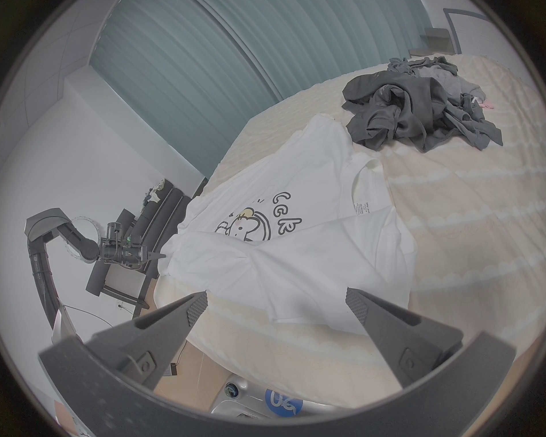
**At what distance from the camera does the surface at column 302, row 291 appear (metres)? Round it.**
Around 0.17 m.

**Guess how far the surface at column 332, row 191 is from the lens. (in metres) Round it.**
Around 0.25 m.

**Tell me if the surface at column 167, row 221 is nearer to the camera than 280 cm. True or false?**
True.

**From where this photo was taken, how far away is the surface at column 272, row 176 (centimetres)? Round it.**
Around 38 cm.

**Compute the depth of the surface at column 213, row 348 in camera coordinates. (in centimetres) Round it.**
Around 20 cm.

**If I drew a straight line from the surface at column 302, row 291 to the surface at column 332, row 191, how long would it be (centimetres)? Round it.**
Around 17 cm.

